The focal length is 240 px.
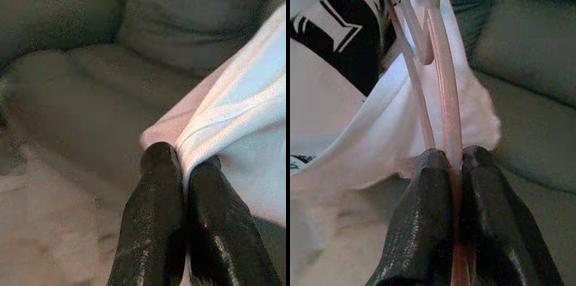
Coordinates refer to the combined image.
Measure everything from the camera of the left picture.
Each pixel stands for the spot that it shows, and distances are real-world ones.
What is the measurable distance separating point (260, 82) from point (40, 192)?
0.945m

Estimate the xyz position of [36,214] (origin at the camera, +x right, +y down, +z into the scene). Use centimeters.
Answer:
(-37.2, 25.1, 86.6)

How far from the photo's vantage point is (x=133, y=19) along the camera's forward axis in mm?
934

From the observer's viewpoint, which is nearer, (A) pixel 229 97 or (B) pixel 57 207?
(A) pixel 229 97

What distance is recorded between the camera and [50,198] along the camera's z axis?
902 mm

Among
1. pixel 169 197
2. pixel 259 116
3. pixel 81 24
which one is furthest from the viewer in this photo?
pixel 81 24

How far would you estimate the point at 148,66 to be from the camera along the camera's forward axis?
2.852ft

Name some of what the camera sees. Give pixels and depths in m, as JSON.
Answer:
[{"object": "white garment", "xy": [257, 113], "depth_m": 0.083}]

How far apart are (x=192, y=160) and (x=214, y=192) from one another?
0.015 meters

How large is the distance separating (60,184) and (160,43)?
65.5 centimetres

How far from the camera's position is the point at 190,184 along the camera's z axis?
6.9 centimetres

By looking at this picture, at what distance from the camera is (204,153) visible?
0.076 m

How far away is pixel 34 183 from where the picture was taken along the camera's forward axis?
0.936 m

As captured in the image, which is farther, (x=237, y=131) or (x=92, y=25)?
(x=92, y=25)

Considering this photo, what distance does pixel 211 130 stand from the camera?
3.27 inches

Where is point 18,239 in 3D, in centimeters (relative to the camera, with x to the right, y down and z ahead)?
(-41.5, 32.1, 83.0)

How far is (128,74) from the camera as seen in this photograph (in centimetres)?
80.4
